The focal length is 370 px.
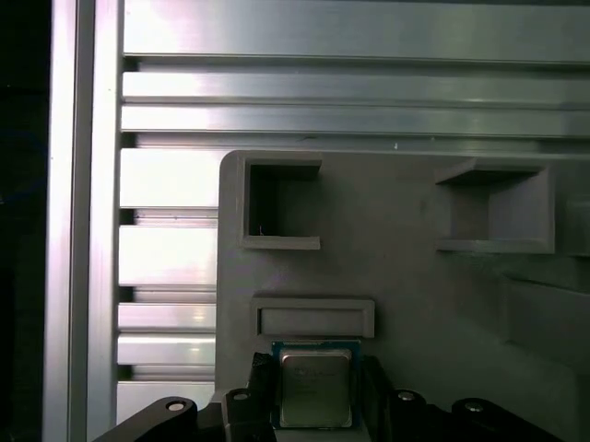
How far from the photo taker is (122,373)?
187 millimetres

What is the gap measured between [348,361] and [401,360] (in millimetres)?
46

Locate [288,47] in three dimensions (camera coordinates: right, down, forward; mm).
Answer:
(-4, -93, 190)

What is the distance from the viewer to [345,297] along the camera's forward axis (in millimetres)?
180

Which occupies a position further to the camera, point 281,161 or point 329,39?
point 329,39

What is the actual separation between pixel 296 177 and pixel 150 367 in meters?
0.12

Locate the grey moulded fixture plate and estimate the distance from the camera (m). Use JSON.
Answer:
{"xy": [415, 305], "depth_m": 0.181}

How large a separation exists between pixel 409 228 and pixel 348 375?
0.08 metres

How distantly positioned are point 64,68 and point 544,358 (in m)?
0.29

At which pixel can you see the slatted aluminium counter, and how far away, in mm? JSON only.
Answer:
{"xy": [322, 56], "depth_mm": 190}

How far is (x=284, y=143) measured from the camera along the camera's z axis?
191mm

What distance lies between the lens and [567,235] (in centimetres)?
18.2

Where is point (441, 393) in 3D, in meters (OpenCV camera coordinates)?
(0.073, 0.084, 0.180)

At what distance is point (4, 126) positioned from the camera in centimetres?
103.7

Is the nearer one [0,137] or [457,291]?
[457,291]

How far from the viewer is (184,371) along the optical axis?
186mm

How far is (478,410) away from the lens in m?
0.10

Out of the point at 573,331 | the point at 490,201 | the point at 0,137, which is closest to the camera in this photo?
the point at 573,331

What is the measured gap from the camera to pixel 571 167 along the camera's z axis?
185 millimetres
